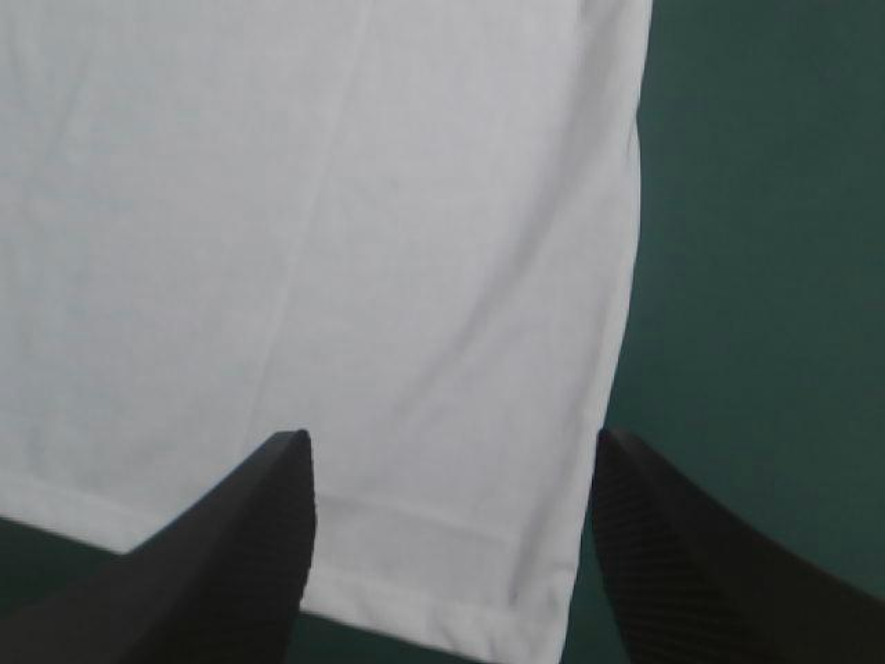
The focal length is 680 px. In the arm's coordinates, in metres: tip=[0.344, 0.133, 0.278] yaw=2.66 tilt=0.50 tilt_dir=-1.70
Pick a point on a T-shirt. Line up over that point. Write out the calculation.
T-shirt: pixel (342, 220)
Going straight down, the gripper lands at: (518, 414)
Error right in the image ≈ -0.086 m
Error up in the image ≈ 0.091 m
Image right, in the arm's axes = (cos(yaw), sin(yaw)) = (cos(2.66), sin(2.66)) = (-0.886, 0.463)
Image up, in the arm's axes = (-sin(yaw), cos(yaw)) = (-0.463, -0.886)
Move = error right * image right + error up * image up = -0.086 * (-0.886, 0.463) + 0.091 * (-0.463, -0.886) = (0.034, -0.120) m
Goal = tip + move = (0.344, 0.133) + (0.034, -0.120) = (0.378, 0.013) m
Length of the move = sqrt(0.034^2 + (-0.120)^2) = 0.125 m
Lined up to begin with (within 0.02 m)? 0.125 >= 0.02, so no
